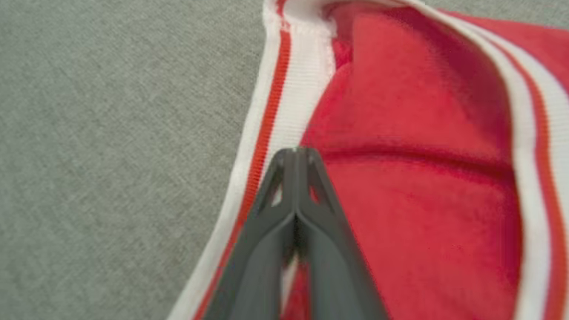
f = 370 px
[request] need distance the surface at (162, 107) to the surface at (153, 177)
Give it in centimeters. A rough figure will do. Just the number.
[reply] 3
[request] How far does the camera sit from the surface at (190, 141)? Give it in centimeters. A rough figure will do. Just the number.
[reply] 13
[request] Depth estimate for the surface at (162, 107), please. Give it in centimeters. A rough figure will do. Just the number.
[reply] 13
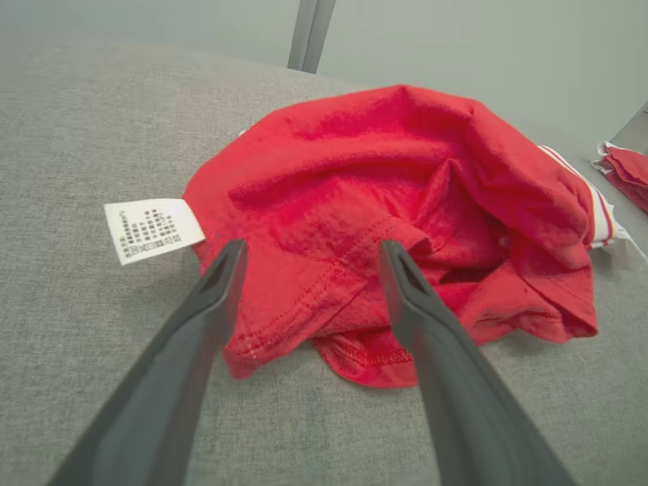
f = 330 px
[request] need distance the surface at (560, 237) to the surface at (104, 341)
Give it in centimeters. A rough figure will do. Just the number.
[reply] 22
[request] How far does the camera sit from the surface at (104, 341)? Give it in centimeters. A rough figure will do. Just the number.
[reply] 14
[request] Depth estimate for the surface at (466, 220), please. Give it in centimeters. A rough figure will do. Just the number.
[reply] 19
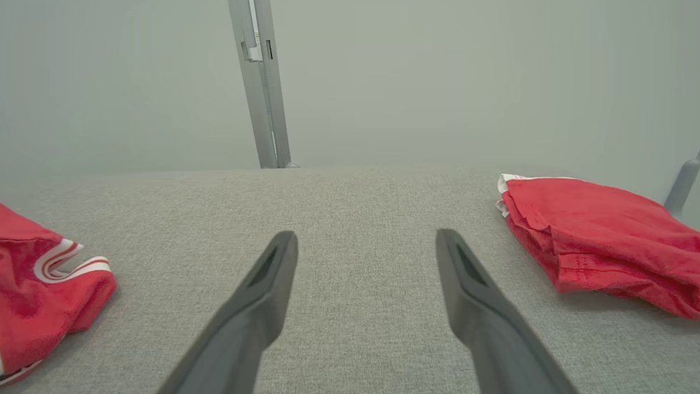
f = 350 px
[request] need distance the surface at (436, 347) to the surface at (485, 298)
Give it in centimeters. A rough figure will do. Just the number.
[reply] 16
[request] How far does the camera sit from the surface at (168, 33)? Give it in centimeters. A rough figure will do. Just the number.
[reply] 61
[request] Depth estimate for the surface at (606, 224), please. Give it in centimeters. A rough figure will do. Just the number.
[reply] 26
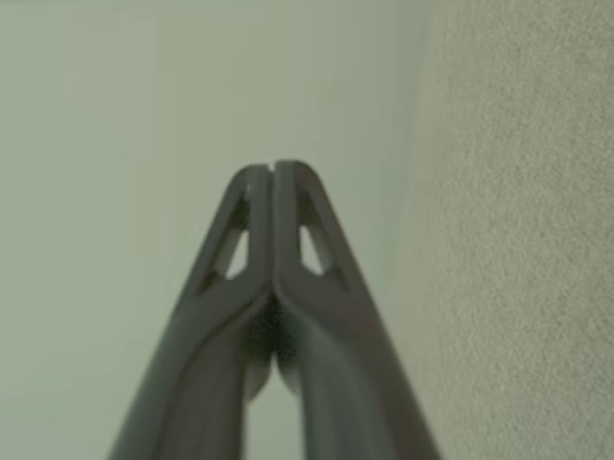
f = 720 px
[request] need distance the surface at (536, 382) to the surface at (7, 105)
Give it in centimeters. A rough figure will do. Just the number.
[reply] 59
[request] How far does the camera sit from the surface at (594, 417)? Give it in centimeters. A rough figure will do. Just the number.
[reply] 26
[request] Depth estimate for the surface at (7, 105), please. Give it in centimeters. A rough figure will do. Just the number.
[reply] 70
